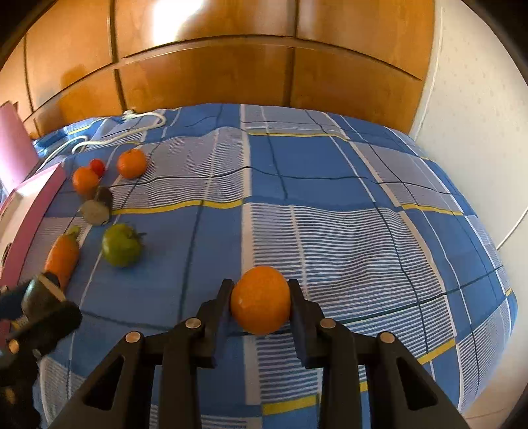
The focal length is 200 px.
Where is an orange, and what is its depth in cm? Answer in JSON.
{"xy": [261, 298], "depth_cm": 9.4}
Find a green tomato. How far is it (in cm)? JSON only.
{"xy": [120, 244], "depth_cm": 11.6}
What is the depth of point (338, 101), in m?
0.375
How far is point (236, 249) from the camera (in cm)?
14.4
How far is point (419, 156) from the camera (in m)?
0.289
